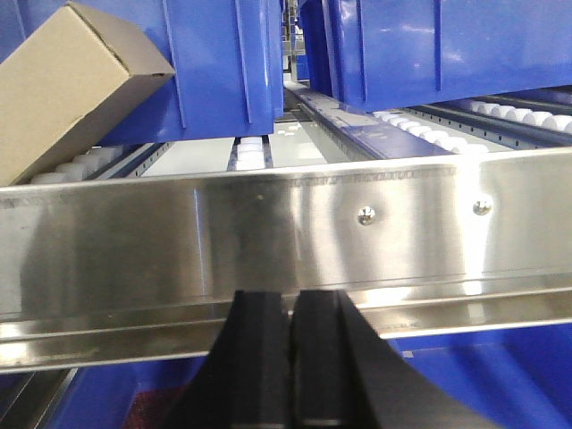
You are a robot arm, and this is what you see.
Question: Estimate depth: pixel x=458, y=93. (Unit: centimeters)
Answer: 60.9

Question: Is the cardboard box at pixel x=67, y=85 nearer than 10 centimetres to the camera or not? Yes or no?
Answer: no

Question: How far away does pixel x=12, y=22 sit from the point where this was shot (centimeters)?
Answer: 38.9

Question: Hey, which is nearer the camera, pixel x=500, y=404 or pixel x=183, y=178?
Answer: pixel x=183, y=178

